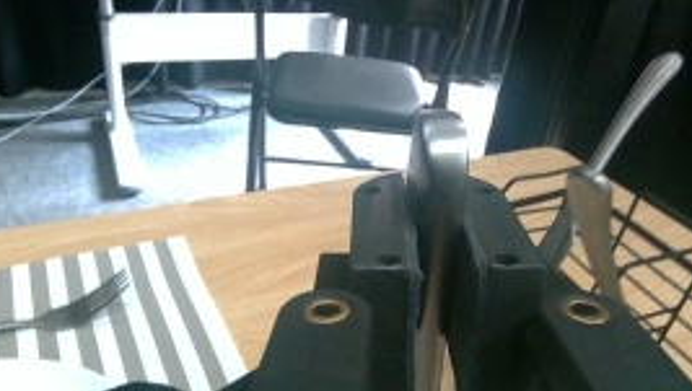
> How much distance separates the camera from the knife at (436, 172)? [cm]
around 8.6 cm
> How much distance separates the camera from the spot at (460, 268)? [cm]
around 8.7 cm
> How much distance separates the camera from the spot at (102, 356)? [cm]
around 37.2 cm
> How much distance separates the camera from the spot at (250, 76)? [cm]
around 224.6 cm
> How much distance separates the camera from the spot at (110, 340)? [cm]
around 38.3 cm
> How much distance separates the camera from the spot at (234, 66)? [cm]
around 220.8 cm
